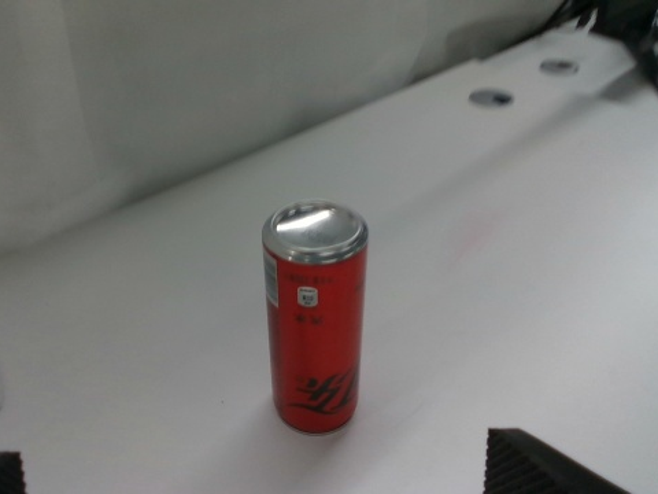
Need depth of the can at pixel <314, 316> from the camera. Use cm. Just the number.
30.9

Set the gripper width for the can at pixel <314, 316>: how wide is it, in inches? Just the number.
2.0

